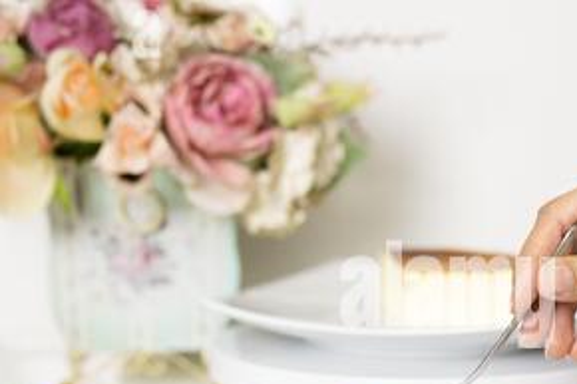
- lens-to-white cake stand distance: 1.1 m
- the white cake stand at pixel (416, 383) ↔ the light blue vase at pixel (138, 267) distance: 0.3 m
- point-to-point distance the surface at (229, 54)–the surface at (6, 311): 0.3 m
